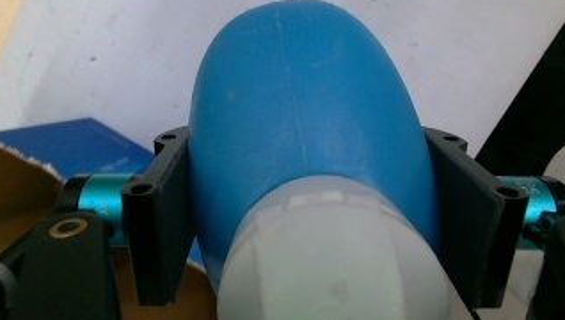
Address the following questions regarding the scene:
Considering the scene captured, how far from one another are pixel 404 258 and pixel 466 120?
402mm

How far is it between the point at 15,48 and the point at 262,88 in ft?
1.43

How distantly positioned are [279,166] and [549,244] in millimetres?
52

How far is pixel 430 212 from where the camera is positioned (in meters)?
0.09

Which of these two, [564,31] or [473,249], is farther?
[564,31]

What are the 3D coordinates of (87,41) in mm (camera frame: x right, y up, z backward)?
(-208, 126, -401)

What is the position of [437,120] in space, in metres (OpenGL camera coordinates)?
(0.167, 0.043, -0.417)

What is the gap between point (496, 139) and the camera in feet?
1.88

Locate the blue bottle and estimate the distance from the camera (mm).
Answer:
(299, 111), 85 mm

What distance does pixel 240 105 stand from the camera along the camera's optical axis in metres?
0.09

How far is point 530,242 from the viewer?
84 millimetres

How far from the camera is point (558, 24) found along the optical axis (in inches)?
15.58

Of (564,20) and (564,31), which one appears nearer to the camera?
(564,20)

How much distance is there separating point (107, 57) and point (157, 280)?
385 mm

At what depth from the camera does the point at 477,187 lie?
0.270 feet

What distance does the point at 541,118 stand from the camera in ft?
1.74

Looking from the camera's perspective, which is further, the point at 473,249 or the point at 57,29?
the point at 57,29

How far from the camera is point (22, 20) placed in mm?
397
